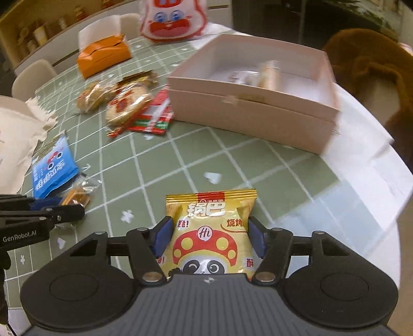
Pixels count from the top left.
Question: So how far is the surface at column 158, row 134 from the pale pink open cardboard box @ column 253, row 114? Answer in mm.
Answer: 124 millimetres

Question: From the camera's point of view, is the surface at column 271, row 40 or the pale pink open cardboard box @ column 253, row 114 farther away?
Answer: the surface at column 271, row 40

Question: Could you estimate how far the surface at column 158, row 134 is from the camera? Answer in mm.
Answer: 243 millimetres

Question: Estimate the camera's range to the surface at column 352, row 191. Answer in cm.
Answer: 17.0 centimetres

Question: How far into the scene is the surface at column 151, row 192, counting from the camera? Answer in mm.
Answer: 196 millimetres

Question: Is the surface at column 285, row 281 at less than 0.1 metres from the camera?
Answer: yes

